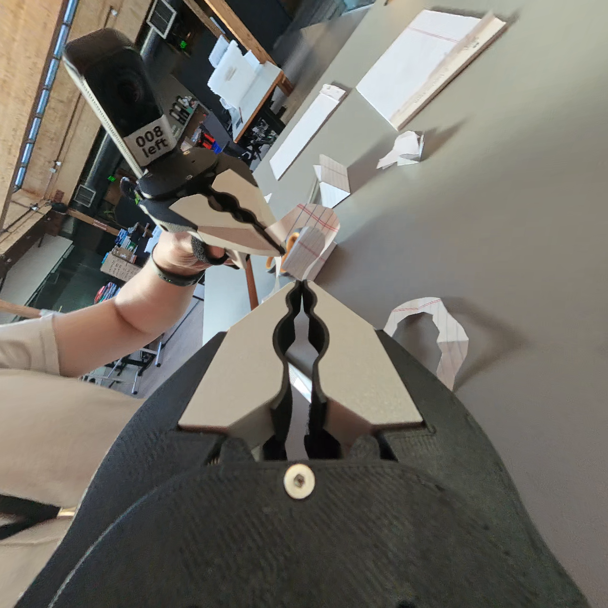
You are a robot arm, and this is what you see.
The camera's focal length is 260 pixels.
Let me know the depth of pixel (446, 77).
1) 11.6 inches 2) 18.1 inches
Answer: 1
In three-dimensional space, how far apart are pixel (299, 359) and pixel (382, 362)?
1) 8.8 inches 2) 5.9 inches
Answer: 1
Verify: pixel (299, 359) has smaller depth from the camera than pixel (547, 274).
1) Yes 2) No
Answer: 2
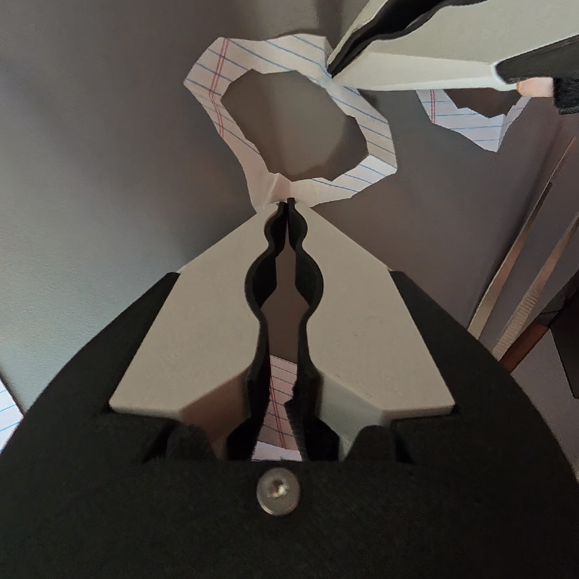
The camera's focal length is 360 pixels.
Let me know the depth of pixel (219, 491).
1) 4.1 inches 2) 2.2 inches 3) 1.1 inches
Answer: 2
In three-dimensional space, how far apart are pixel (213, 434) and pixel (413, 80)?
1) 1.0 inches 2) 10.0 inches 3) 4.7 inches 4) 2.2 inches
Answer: 3
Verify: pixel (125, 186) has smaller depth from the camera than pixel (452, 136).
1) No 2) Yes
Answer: 2
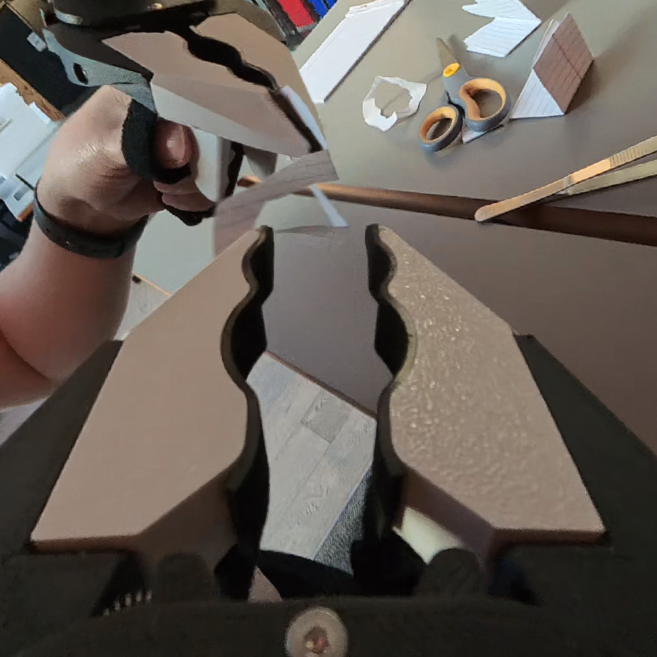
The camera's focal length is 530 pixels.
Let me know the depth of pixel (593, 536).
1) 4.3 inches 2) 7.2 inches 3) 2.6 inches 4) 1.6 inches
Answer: 3
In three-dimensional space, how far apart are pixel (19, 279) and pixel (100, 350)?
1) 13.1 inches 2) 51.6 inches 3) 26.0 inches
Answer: 1
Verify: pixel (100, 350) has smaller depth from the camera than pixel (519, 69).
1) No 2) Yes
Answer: 2
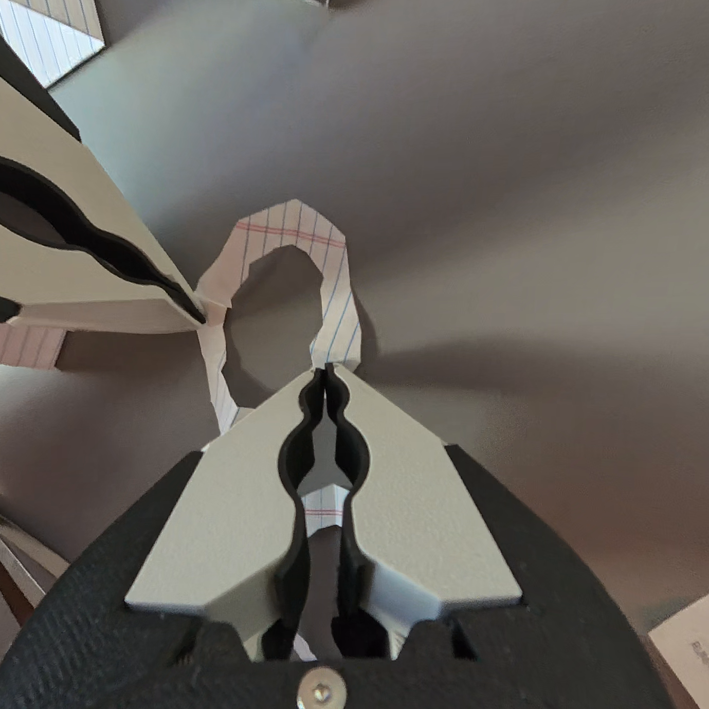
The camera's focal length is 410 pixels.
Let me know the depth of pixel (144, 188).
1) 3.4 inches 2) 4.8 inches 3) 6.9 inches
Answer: 3
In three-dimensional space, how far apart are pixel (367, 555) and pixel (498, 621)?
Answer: 0.9 inches
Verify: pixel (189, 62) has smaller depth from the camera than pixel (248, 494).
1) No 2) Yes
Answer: 1
